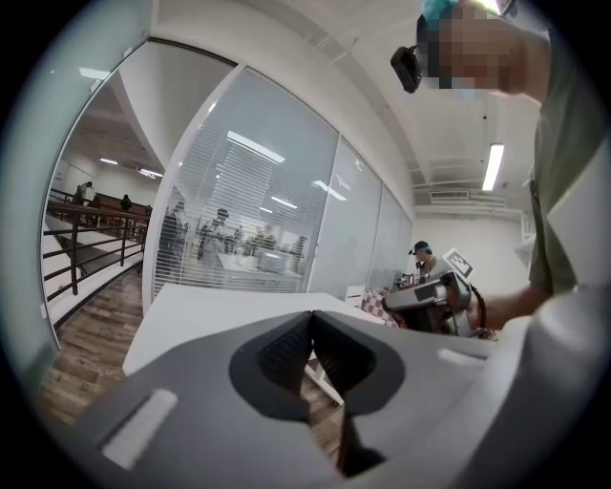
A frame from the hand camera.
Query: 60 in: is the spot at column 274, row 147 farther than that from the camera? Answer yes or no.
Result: No.
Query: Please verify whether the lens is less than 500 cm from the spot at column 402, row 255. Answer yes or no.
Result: Yes.
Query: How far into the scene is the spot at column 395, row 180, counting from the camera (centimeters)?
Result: 227.6 cm.
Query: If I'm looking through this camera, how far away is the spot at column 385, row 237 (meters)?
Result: 2.129 m.
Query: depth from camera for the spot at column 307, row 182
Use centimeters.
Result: 110.5 cm.
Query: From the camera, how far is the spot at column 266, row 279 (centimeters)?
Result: 96.3 cm.
